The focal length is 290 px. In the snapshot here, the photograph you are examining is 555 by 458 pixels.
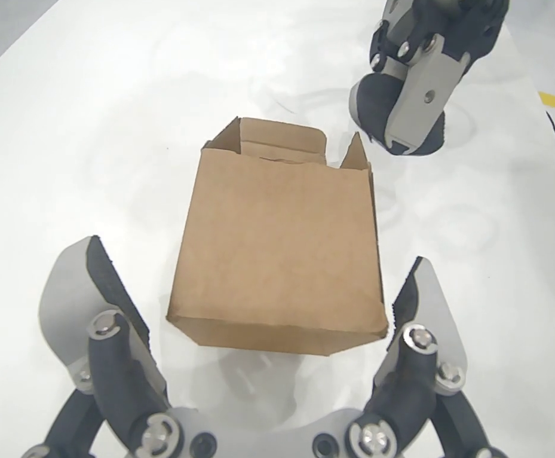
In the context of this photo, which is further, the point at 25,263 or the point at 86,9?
the point at 86,9

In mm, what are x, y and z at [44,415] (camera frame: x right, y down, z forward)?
(-125, 99, 136)

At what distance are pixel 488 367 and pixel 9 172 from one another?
0.372m

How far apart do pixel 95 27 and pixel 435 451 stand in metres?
0.477

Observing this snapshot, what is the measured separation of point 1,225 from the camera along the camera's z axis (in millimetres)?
185

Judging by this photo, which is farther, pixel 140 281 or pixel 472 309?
pixel 472 309

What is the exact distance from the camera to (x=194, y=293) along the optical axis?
100 millimetres

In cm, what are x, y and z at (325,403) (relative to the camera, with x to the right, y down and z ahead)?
(2.8, 10.1, 15.9)

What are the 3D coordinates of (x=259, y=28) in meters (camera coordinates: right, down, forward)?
(-0.020, -0.228, 0.331)

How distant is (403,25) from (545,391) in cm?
24.4

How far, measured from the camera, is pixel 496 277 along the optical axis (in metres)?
0.215

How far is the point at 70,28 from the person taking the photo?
0.978 feet

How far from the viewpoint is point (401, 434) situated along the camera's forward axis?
0.060 meters

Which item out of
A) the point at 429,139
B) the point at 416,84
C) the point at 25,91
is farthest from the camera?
the point at 25,91

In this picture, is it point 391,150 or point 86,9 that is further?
point 86,9

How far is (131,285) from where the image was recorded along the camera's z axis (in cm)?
17.7

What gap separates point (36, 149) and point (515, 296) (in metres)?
0.391

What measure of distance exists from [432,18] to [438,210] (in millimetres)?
148

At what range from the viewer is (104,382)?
0.067 metres

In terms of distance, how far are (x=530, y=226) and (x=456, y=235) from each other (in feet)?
0.260

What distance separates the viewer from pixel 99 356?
0.235 ft

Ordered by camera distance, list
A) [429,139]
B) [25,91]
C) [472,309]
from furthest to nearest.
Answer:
1. [25,91]
2. [472,309]
3. [429,139]

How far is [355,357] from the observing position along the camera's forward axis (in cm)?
17.4
